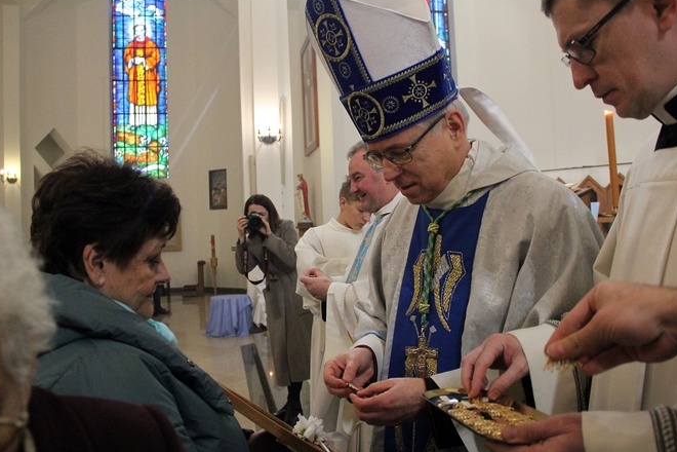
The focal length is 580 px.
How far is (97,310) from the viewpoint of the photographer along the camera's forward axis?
3.88ft

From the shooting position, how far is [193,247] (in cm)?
1502

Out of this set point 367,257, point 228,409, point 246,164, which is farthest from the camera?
point 246,164

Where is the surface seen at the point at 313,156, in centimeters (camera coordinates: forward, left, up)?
(995, 43, 119)

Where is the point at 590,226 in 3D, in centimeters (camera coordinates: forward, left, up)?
(169, -73, 0)

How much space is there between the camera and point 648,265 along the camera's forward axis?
1.19 m

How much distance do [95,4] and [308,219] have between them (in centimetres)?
937

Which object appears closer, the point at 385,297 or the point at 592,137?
the point at 385,297

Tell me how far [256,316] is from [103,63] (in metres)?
9.06

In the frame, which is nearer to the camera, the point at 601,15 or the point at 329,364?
the point at 601,15

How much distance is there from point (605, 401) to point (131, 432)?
3.20 ft

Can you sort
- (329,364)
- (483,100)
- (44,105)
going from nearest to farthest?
(329,364), (483,100), (44,105)

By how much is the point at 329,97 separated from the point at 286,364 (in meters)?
4.59

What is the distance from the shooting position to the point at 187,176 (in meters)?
15.1

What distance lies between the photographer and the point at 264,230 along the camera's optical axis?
4992mm

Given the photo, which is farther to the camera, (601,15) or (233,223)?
(233,223)

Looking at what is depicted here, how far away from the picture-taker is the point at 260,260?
16.4 ft

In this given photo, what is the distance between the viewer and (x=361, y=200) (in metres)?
3.32

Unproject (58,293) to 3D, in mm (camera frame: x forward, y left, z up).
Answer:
(1182, 577, -139)

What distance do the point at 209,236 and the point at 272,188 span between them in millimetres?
6305

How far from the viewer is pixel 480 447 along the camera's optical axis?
1.43 metres

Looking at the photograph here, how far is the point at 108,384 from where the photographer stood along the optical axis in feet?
3.71

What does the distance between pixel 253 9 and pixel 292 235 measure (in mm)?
5441
